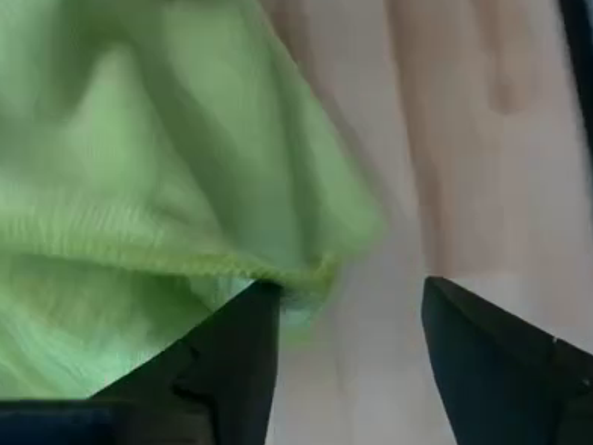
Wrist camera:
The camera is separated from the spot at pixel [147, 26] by 0.17 meters.
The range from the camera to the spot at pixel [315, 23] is 0.20 meters.
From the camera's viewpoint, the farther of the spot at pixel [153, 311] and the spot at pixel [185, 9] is the spot at pixel [185, 9].
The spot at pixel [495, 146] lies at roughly 0.22 meters from the camera.
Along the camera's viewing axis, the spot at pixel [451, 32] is 0.22 meters out.
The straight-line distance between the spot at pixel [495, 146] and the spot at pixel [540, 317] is 0.08 meters.
